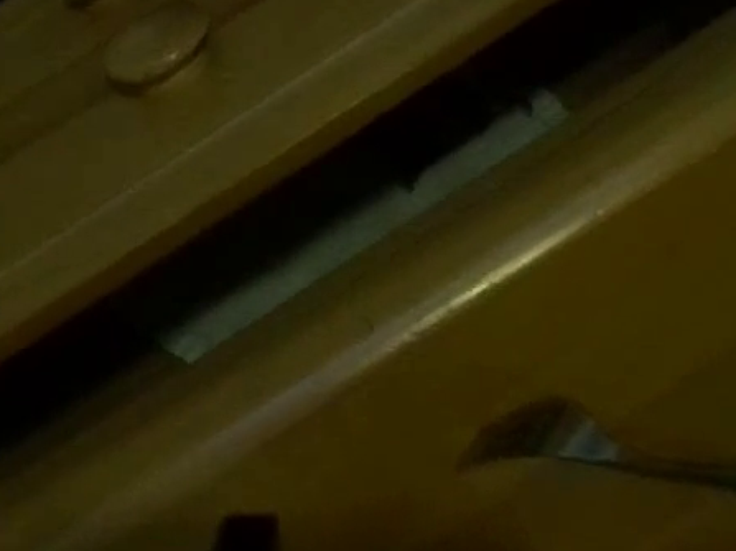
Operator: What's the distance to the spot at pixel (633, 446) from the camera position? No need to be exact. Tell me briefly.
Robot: Approximately 418 mm.
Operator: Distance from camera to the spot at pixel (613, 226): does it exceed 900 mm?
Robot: No
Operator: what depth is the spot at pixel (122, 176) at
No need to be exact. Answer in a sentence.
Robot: Its depth is about 457 mm.
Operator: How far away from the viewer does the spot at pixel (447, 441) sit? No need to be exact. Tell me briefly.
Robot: About 382 mm from the camera.
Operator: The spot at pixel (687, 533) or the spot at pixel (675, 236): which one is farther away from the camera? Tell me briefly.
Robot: The spot at pixel (687, 533), by depth.
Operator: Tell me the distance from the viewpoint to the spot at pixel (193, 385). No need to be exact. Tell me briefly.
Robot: About 375 mm.
